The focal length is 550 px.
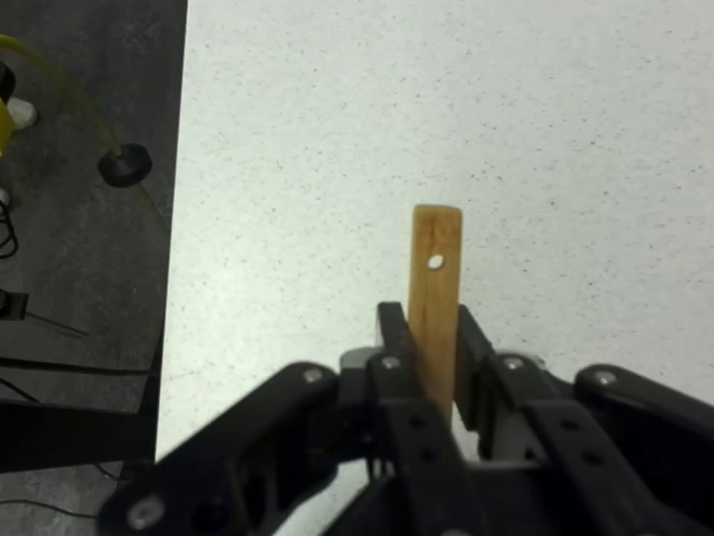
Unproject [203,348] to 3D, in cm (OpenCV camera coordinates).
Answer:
(-9.5, 5.0, 33.1)

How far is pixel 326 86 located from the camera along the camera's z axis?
38.9 centimetres

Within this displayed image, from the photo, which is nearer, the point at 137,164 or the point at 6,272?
the point at 137,164

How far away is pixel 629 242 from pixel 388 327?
260mm

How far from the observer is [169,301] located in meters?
0.341

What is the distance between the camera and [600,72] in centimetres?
38.9

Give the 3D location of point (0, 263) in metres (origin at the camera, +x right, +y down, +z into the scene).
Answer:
(-0.838, -0.011, 1.227)

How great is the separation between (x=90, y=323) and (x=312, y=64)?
39.57 inches

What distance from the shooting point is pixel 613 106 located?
0.381 meters

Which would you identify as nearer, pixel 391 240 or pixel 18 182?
pixel 391 240

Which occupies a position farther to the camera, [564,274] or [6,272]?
[6,272]

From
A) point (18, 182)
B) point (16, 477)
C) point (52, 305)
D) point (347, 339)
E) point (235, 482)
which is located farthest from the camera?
point (18, 182)

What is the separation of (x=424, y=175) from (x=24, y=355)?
45.13 inches

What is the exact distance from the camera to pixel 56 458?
2.257 ft

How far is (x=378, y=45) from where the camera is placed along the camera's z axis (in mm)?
398

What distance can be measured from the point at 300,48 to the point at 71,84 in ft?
0.876

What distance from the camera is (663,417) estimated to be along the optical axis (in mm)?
110

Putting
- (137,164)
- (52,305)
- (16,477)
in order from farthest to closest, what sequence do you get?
1. (52,305)
2. (16,477)
3. (137,164)

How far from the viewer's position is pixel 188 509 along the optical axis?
0.270 feet

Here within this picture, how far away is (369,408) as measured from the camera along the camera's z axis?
4.76 inches

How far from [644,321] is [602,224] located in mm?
65

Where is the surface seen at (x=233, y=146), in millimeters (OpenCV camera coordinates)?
(-86, -85, 375)

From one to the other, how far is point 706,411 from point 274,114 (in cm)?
32.8
